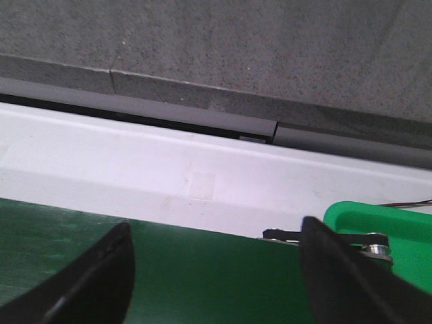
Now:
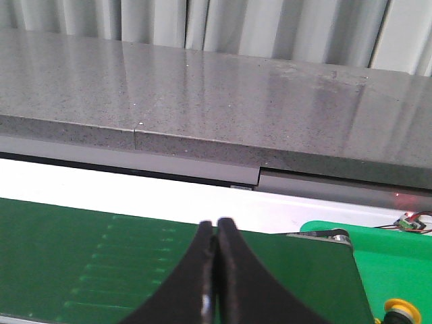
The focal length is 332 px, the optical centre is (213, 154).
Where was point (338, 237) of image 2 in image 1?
[376, 247]
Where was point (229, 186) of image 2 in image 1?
[237, 138]
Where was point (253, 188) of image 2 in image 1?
[267, 141]
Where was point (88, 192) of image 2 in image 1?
[61, 148]
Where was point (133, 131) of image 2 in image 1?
[108, 72]
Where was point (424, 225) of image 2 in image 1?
out of view
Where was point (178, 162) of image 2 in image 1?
[173, 108]
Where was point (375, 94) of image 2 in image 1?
out of view
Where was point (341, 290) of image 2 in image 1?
out of view
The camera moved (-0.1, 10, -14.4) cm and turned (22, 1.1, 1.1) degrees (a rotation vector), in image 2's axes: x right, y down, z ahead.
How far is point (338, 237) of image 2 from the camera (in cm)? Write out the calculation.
In image 1: (376, 247)
Lens distortion: small
Corrected for the turn = (376, 247) rotated by (-22, -1.1, -1.1) degrees = (405, 404)
Disparity in y = 404 - 237 = 167 px
Pixels from centre = 404 - 154 = 250 px
Depth = (focal length * move down - pixels from centre * move ahead) / disparity = (332 * 10 - 250 * (-14.4)) / 167 = (3320 - (-3600)) / 167 = 6920 / 167 = 41.4 cm
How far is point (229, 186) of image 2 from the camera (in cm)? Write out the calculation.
In image 1: (237, 138)
Lens distortion: small
Corrected for the turn = (237, 138) rotated by (-22, -1.1, -1.1) degrees = (233, 269)
Disparity in y = 269 - 186 = 83 px
Pixels from centre = 269 - 154 = 115 px
Depth = (focal length * move down - pixels from centre * move ahead) / disparity = (332 * 10 - 115 * (-14.4)) / 83 = (3320 - (-1656)) / 83 = 4976 / 83 = 60.0 cm
